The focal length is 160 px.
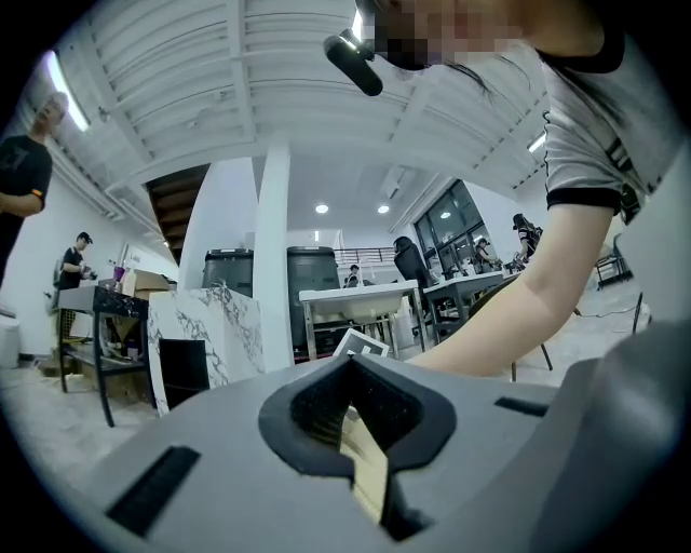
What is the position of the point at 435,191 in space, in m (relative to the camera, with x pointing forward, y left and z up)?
(5.273, -3.408, 3.083)

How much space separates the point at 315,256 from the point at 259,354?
0.978 m

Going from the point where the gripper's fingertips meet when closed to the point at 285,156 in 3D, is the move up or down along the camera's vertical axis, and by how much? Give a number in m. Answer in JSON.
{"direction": "up", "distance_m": 1.267}

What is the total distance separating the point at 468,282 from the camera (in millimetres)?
1073

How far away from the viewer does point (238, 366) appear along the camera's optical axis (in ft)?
1.842

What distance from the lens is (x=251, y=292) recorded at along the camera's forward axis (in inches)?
49.74

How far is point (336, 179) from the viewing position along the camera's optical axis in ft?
16.432

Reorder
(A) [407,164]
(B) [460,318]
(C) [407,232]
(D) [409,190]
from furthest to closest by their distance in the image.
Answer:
(C) [407,232] → (D) [409,190] → (A) [407,164] → (B) [460,318]

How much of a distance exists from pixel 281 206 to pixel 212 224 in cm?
113.6

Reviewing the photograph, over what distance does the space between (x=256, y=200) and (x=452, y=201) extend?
20.970 feet

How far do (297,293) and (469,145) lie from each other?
344.7 cm

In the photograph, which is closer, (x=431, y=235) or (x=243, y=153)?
(x=243, y=153)

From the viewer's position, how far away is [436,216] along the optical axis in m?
6.020

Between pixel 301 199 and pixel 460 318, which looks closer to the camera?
pixel 460 318

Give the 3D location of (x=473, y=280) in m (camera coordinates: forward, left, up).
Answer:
(1.091, -1.017, -0.054)

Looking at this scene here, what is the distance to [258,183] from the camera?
10.792 ft

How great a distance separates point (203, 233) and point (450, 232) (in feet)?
22.752

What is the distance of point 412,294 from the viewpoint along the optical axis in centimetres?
94.7

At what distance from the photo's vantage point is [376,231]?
24.705 feet

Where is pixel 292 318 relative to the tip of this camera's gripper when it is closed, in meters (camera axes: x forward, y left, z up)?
(1.181, 0.449, -0.319)

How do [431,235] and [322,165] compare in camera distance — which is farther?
[431,235]

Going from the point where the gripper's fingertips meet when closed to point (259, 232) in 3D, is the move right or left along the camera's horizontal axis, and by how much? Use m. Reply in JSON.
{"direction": "left", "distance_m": 0.650}

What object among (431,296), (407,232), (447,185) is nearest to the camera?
(431,296)

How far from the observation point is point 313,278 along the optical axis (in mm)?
1464

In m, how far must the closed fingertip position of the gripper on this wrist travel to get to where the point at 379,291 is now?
0.807

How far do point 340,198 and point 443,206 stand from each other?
4061mm

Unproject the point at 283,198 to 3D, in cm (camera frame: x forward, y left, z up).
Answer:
(125.2, 52.0, 63.7)
